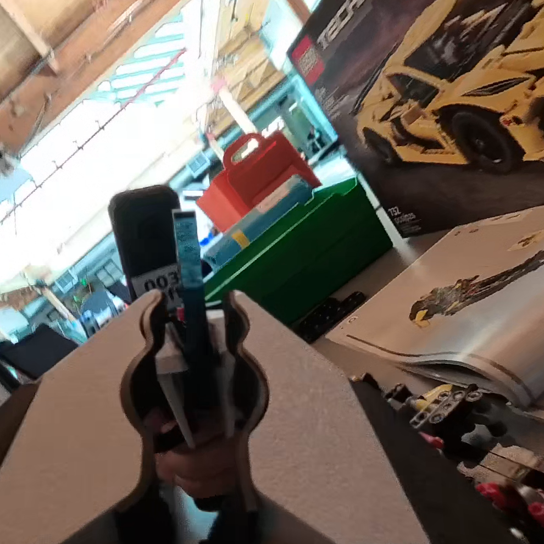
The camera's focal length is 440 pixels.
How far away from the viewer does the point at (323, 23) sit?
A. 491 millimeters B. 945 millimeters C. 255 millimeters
A. 491 millimeters
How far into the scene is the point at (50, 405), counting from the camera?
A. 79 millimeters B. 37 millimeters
A. 79 millimeters
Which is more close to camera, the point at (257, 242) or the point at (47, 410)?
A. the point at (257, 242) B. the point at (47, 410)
B. the point at (47, 410)
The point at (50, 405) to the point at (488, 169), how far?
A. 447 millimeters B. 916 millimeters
A. 447 millimeters
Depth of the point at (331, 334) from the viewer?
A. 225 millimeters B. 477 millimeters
B. 477 millimeters
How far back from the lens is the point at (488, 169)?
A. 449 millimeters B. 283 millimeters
A. 449 millimeters
